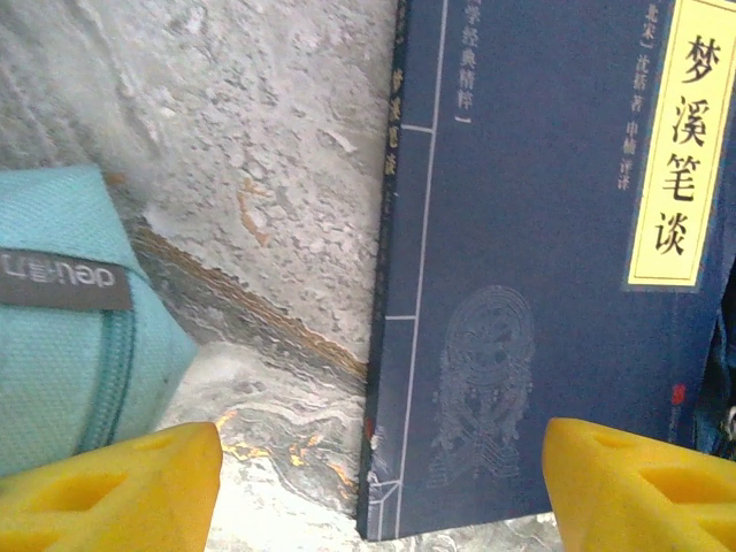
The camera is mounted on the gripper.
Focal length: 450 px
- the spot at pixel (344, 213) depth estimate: 4.7 inches
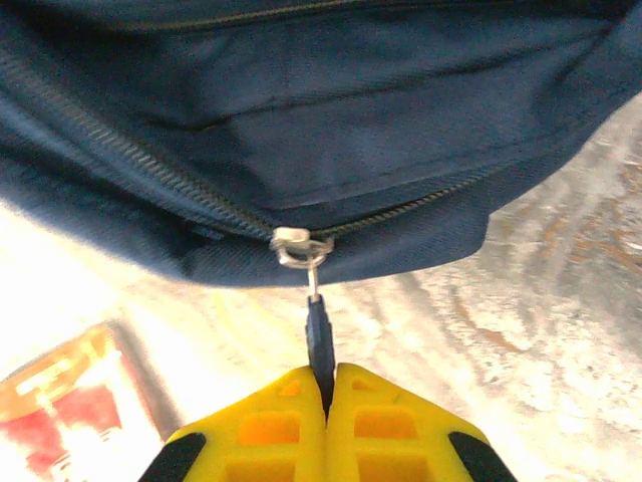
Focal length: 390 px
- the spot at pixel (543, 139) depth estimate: 5.5 inches
